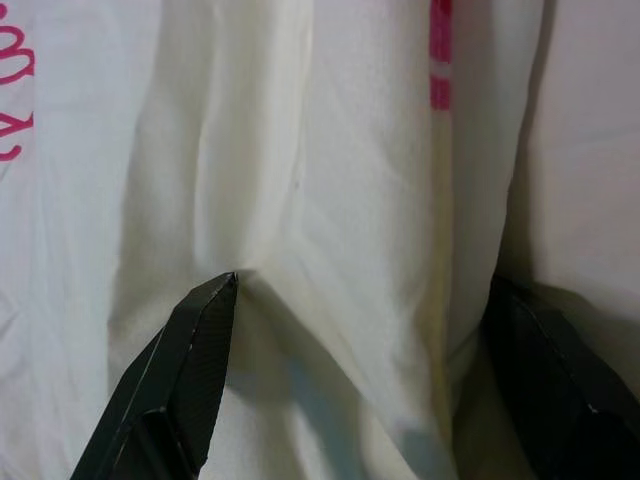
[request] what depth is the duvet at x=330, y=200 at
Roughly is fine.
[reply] 76 mm
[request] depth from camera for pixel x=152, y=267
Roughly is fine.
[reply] 105 mm
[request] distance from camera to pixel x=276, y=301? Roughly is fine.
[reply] 107 mm
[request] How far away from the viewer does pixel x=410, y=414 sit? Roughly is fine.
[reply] 77 mm
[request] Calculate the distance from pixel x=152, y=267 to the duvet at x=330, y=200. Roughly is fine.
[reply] 55 mm
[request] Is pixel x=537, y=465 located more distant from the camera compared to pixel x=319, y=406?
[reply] No
